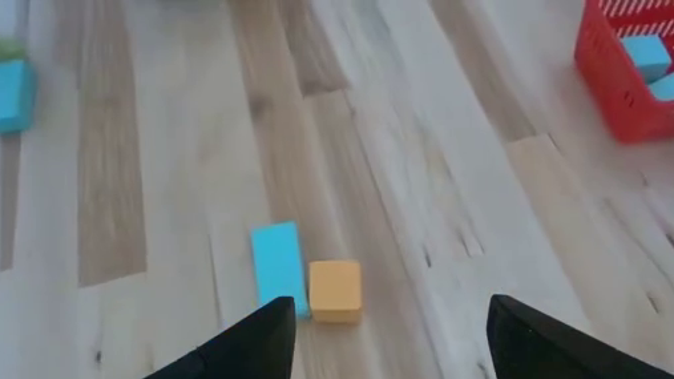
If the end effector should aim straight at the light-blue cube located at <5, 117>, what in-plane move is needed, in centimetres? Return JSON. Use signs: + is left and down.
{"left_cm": 27.4, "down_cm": -3.2}
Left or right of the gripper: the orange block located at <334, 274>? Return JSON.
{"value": "left"}
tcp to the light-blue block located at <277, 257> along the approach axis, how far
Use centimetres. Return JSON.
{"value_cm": 15.1}
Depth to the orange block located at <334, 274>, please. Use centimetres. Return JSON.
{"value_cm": 24.7}
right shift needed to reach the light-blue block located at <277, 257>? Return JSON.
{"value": false}
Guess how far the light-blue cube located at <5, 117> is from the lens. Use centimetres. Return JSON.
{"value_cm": 32.0}
